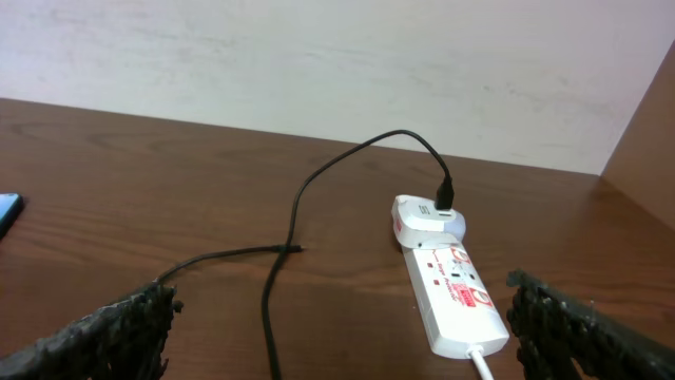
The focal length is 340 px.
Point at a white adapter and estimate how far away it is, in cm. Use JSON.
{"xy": [467, 334], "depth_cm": 26.2}
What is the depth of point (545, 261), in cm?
38.9
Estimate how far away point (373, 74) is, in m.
0.54
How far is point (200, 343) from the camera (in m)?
0.25
